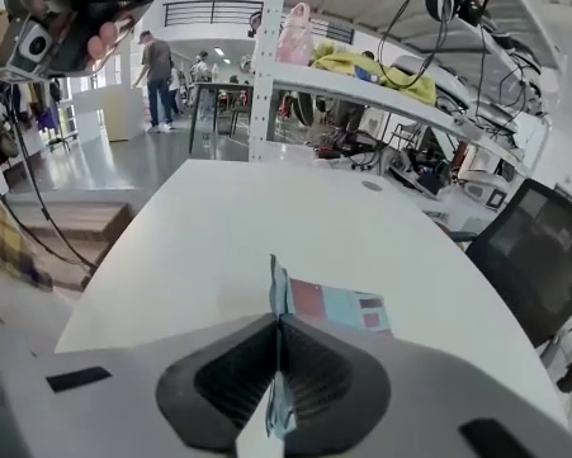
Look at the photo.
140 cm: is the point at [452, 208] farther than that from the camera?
nope
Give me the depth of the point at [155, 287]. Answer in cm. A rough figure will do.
The point at [155, 287] is at a depth of 18 cm.
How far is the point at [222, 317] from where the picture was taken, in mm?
The z-distance from the camera to the point at [222, 317] is 172 mm.
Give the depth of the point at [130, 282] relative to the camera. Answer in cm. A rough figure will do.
The point at [130, 282] sits 18 cm from the camera.
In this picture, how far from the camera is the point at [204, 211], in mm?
The point at [204, 211] lies at roughly 305 mm from the camera.
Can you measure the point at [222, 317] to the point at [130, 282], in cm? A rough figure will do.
The real-world distance between the point at [222, 317] and the point at [130, 282] is approximately 12 cm.
